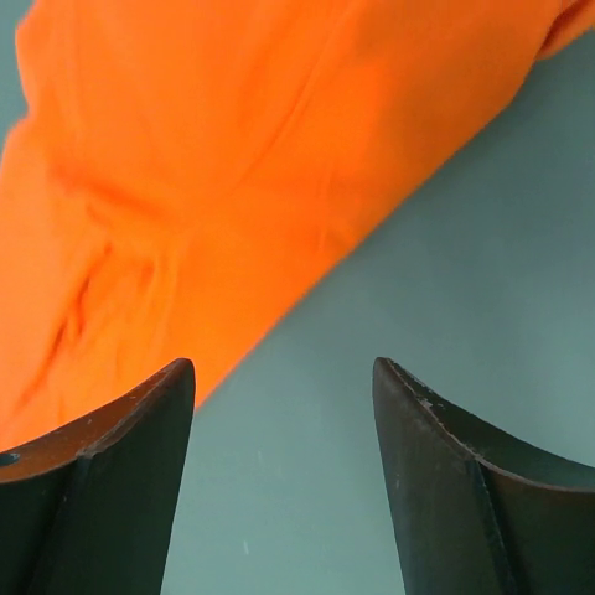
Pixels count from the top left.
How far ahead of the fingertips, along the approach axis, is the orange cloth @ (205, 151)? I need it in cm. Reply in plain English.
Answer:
The approach depth from the fingertips to the orange cloth is about 11.2 cm.
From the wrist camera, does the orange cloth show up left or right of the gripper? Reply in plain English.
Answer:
Aligning the TCP with the orange cloth requires a shift to the left.
